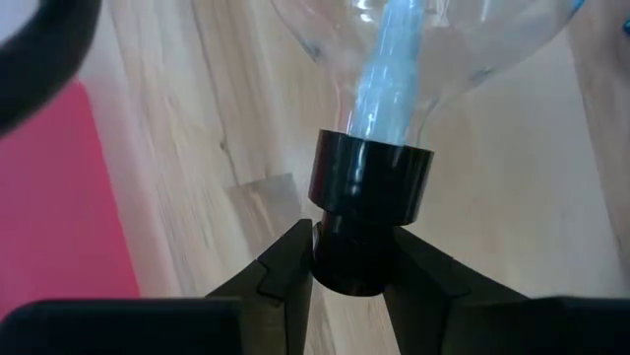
From the look of it, the spot at pixel (203,193) is 18.2 cm from the camera.
From the viewpoint of this photo, the spot at pixel (260,168) is 17.1 cm away.
Between the spot at pixel (515,256) and the spot at pixel (330,310), the lens is nearest to the spot at pixel (515,256).
The distance separating the spot at pixel (564,253) and the spot at pixel (144,103) is roughly 23.0 cm.
